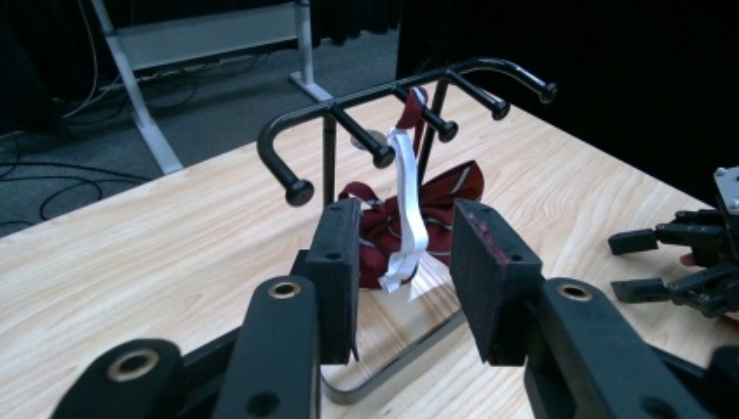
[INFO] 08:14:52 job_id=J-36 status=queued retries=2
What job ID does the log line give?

J-36

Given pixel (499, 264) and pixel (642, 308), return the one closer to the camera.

pixel (499, 264)

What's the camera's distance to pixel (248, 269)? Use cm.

35.3

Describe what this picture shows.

A robot gripper reaches toward a black rack with several pegs on a wooden table, where a dark red cloth item with a white strap hangs, and a black robotic hand is off to the right.

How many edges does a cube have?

12 edges

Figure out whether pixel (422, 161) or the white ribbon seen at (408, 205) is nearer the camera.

white ribbon seen at (408, 205)

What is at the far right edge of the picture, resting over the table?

It is a black robotic hand with jointed fingers.

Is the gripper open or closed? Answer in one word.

Open

